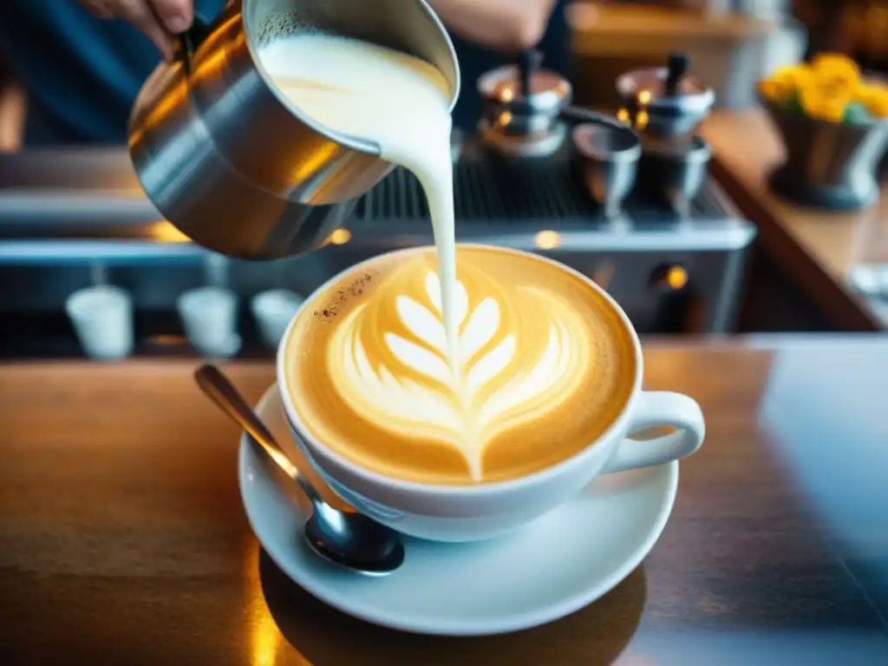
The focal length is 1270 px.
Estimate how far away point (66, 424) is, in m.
0.521
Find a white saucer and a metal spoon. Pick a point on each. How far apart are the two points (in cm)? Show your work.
White saucer: at (473, 571), depth ≈ 44.2 cm
Metal spoon: at (324, 519), depth ≈ 44.8 cm
Difference in the image plane ≈ 5.5 cm
Depth difference = 44.8 - 44.2 = 0.6 cm
Total distance = sqrt(difference in the image plane^2 + depth difference^2) = sqrt(5.5^2 + 0.6^2) = 5.5 cm
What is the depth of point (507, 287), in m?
0.500
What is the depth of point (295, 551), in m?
0.443
